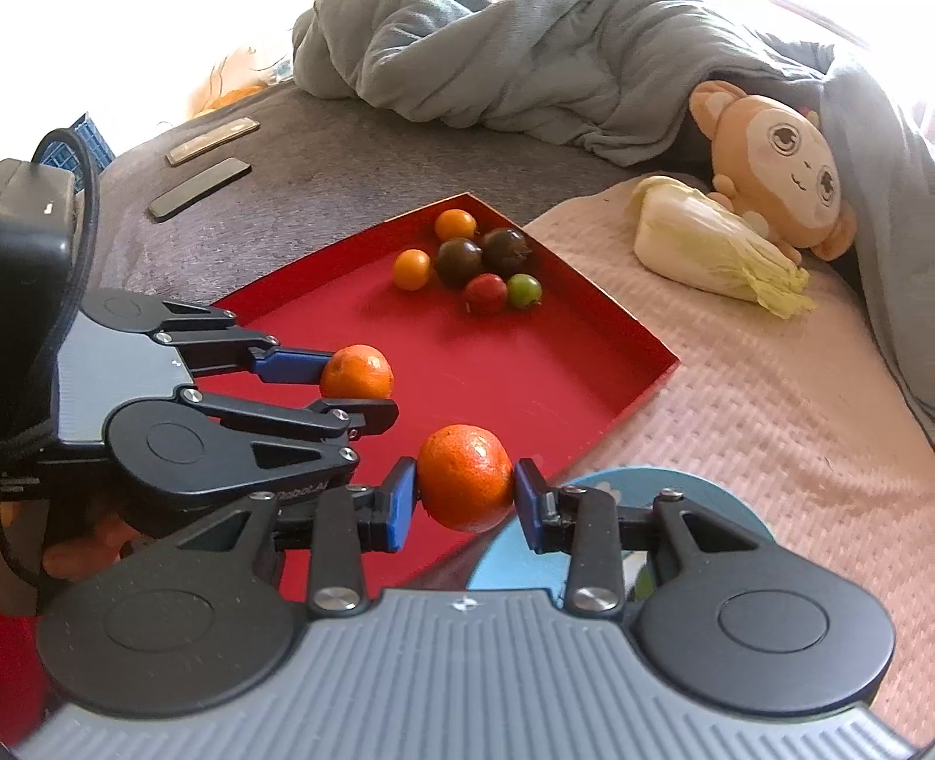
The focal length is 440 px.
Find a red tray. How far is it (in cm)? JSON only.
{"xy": [556, 373], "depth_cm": 29.7}
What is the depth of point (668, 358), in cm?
27.4
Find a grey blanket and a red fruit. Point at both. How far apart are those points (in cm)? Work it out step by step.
Grey blanket: pixel (602, 78), depth ~ 45.8 cm
Red fruit: pixel (485, 294), depth ~ 31.2 cm
Difference in the image plane ~ 36.1 cm
Depth difference = 45.8 - 31.2 = 14.6 cm
Straight-line distance = sqrt(difference in the image plane**2 + depth difference**2) = sqrt(36.1**2 + 14.6**2) = 38.9 cm
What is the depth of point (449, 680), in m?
0.04
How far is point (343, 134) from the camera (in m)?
0.55
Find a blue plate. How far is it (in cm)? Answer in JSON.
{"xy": [508, 566], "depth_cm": 20.9}
